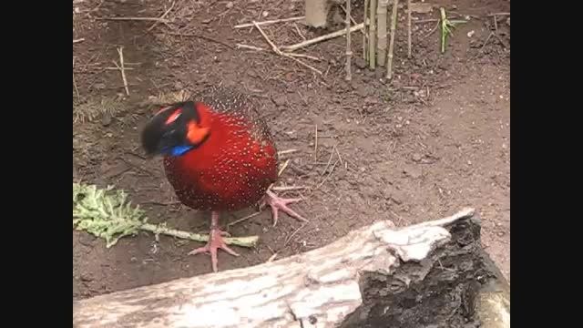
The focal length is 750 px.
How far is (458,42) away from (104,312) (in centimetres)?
188

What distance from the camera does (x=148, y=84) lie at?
277cm

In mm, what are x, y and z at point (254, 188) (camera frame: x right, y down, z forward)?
(-106, 69, 2160)

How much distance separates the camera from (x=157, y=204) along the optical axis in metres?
2.49

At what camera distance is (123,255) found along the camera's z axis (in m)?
2.38

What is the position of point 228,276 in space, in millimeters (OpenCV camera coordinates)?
(-141, 251, 1674)

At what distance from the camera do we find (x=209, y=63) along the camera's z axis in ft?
9.40

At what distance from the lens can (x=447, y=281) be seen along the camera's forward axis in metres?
1.74

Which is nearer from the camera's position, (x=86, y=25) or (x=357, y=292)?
(x=357, y=292)

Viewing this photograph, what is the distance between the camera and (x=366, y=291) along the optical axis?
5.35 feet

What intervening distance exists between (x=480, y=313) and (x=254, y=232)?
921 mm

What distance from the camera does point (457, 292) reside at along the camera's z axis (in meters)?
1.78

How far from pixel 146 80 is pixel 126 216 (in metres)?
0.59

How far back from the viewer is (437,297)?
1765 mm

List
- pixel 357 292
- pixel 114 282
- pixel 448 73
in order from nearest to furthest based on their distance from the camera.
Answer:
pixel 357 292 → pixel 114 282 → pixel 448 73

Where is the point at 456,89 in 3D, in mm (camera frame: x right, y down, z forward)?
(622, -279, 2824)

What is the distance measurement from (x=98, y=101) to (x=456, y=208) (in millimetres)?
1325

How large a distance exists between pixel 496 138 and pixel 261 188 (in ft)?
3.16

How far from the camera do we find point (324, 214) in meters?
2.51

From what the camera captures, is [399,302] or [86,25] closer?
[399,302]

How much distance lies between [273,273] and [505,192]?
3.82 feet

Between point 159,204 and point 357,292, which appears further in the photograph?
point 159,204

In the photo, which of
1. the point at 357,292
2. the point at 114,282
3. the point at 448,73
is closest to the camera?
the point at 357,292
